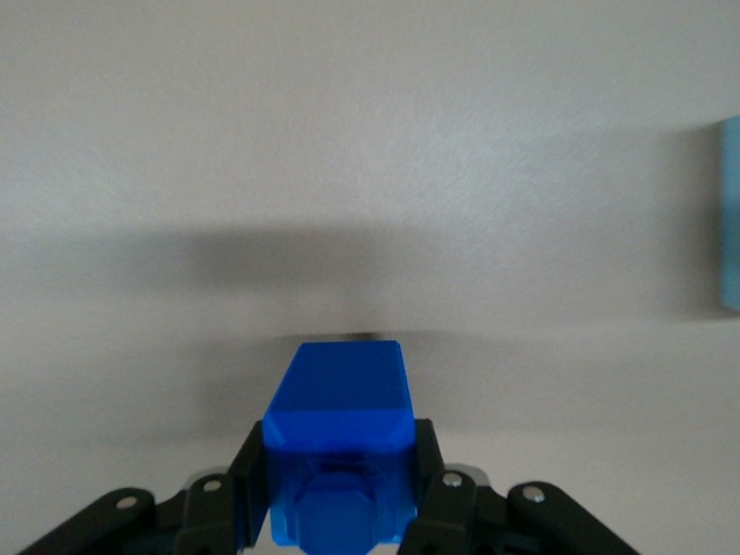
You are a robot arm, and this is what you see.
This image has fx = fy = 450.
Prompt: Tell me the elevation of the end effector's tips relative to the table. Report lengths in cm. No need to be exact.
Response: The tips are 7 cm up.

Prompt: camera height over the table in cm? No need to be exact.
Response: The camera is at 22 cm.

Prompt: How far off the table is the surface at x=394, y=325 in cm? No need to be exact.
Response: It's 0 cm up.

